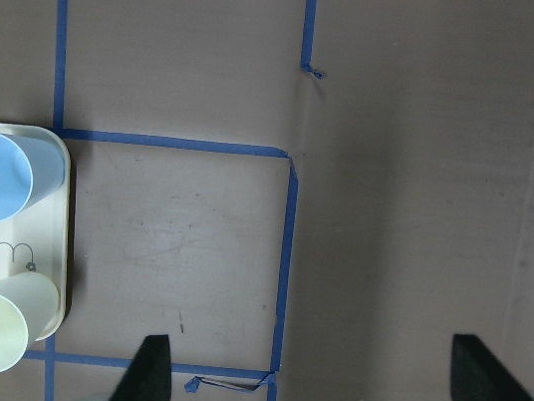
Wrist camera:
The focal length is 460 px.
Prompt: For a straight-on approach to the cup at 8,171, what lateral and vertical repositioning does the gripper need first?
Response: left: 286 mm, up: 30 mm

Prompt: Compute the distance along the gripper's forward axis from the finger tips to the cup at 8,171.
Response: approx. 304 mm

